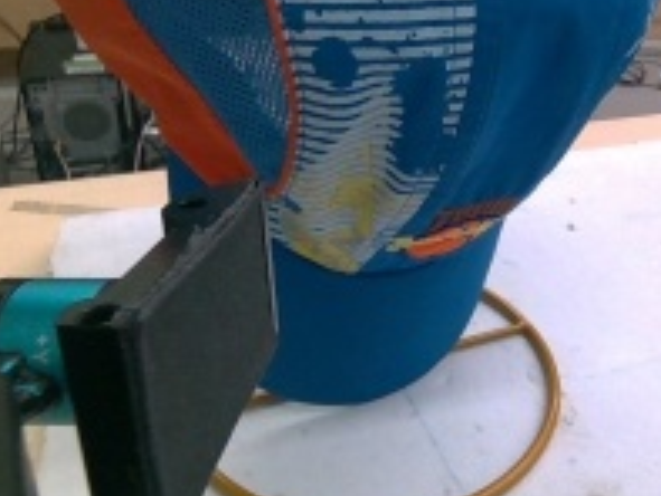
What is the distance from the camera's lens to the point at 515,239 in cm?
40.1

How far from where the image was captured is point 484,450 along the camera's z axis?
278mm

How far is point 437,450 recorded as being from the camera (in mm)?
279

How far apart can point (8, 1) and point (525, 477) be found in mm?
2377

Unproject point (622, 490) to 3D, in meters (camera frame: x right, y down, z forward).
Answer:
(0.106, 0.089, 0.259)

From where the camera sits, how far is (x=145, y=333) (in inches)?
2.79

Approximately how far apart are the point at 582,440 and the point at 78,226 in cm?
28.2

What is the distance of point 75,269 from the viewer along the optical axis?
383 mm

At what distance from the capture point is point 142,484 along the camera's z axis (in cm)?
7.3

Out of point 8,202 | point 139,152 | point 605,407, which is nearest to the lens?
point 605,407

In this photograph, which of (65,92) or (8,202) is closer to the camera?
(8,202)

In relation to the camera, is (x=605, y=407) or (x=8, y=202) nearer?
(x=605, y=407)

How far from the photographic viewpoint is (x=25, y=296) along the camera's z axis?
84 mm

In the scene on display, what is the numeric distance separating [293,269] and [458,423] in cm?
10.0

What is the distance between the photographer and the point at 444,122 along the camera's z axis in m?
0.17

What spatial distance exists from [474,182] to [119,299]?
13.4 centimetres

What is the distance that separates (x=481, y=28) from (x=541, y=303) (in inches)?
8.81

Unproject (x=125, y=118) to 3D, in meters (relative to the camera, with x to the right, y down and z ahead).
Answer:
(-0.396, -0.258, 1.507)

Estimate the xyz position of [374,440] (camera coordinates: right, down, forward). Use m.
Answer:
(0.018, 0.073, 0.285)

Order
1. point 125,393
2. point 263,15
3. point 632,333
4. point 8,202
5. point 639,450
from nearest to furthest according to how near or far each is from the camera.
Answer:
point 125,393, point 263,15, point 639,450, point 632,333, point 8,202

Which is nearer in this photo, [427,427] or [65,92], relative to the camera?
[427,427]

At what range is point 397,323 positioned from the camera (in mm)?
263

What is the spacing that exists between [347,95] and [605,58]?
67 mm
